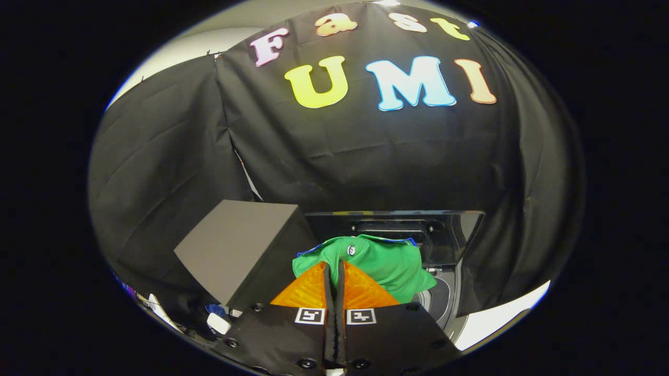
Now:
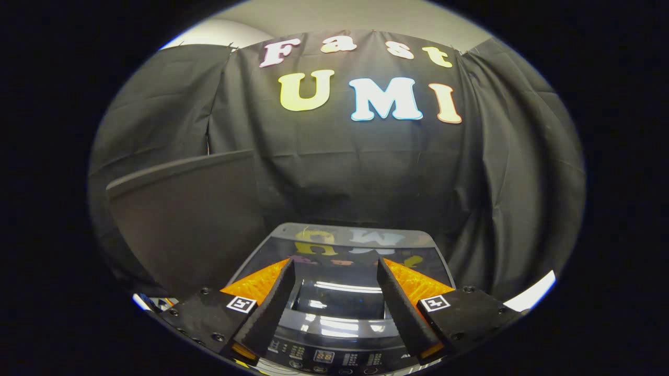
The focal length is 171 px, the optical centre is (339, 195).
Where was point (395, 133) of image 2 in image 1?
[429, 121]
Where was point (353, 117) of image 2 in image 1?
[381, 107]
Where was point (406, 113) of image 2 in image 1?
[438, 98]
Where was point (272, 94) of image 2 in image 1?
[284, 94]
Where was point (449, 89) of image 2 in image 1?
[477, 64]
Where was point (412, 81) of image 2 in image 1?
[435, 60]
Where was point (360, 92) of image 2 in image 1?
[382, 77]
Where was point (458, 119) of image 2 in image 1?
[492, 98]
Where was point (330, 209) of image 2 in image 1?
[374, 199]
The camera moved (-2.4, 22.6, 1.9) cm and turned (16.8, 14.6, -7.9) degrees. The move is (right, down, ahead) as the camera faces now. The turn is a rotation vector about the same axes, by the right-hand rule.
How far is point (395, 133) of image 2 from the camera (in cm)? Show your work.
Same point in image 1: (429, 121)
Lens distortion: too large to triangulate
Depth by eye ≈ 76.7 cm
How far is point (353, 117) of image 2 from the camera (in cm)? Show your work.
Same point in image 1: (381, 107)
Lens distortion: too large to triangulate
Depth by eye ≈ 77.8 cm
